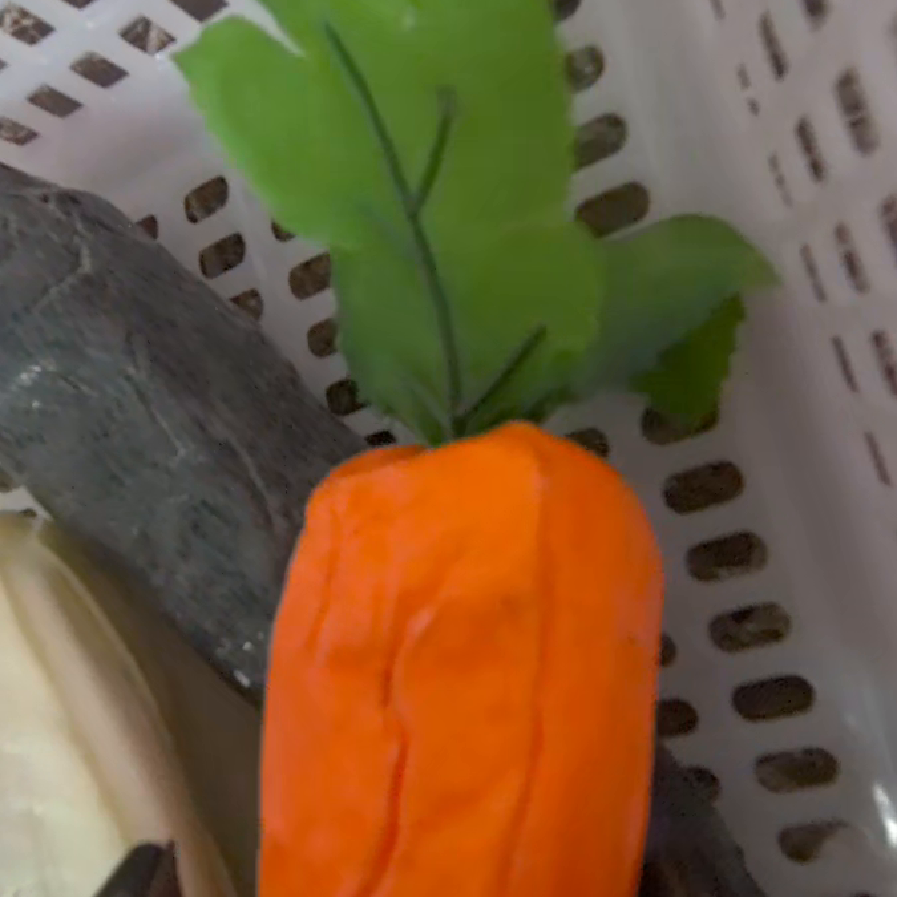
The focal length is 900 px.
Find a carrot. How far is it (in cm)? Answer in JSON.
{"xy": [472, 599], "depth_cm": 7.6}
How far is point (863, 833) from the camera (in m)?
0.120
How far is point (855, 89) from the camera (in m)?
0.070
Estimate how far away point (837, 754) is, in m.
0.120
